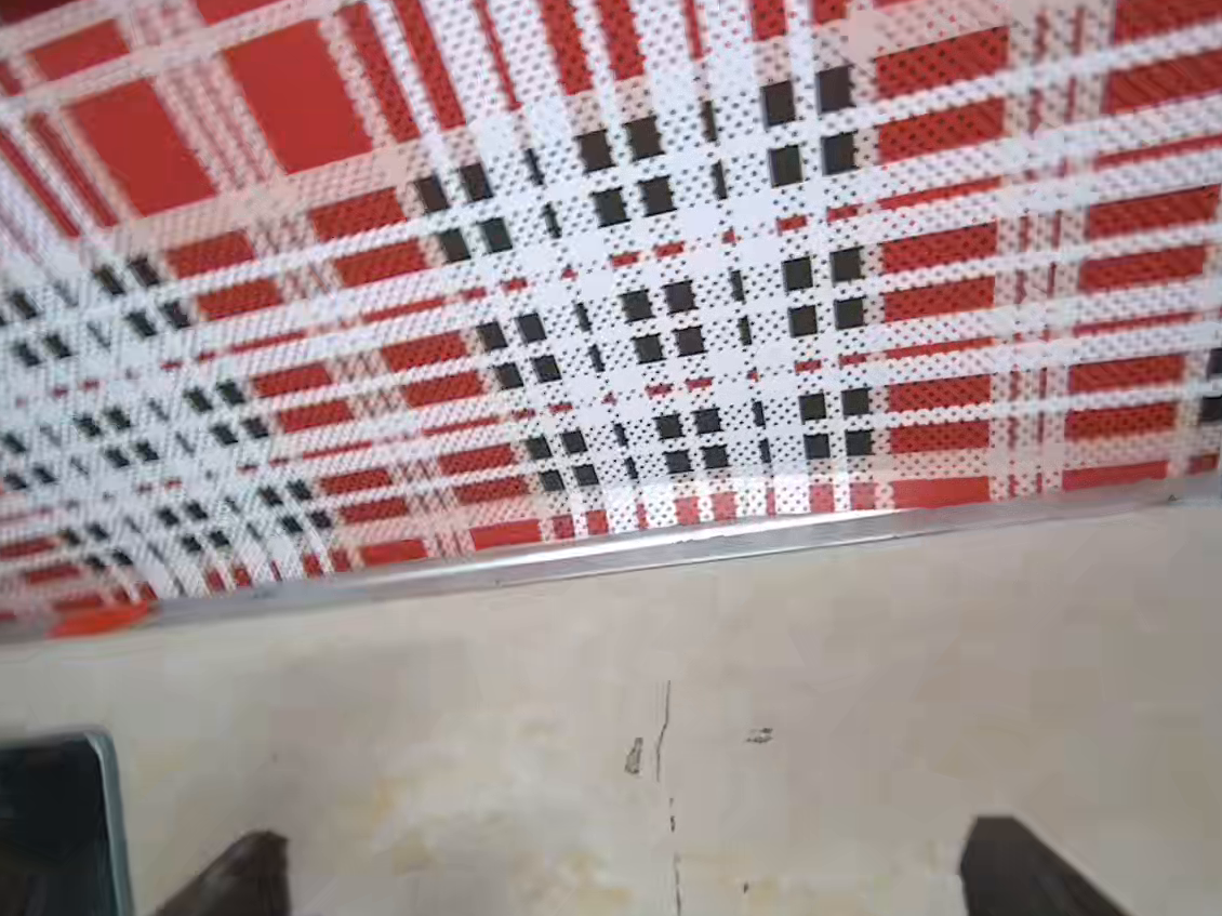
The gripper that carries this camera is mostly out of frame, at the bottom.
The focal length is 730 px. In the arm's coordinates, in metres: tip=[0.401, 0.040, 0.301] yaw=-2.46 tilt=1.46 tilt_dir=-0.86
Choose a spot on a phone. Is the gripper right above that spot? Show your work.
Phone: pixel (41, 790)
Where the gripper would land: below the picture
Offset right in the picture ≈ -0.299 m
Offset up in the picture ≈ 0.144 m
Picture right, in the arm's axes = (cos(yaw), sin(yaw)) = (cos(-2.46), sin(-2.46)) = (-0.777, -0.630)
Picture up, in the arm's axes = (-sin(yaw), cos(yaw)) = (0.630, -0.777)
Move = offset right * picture right + offset up * picture up = -0.299 * (-0.777, -0.630) + 0.144 * (0.630, -0.777) = (0.323, 0.076) m
Target = tip + move = (0.401, 0.040) + (0.323, 0.076) = (0.724, 0.116) m
Length of the move = sqrt(0.323^2 + 0.076^2) = 0.332 m
Lined up (within 0.02 m)? 0.332 >= 0.02, so no
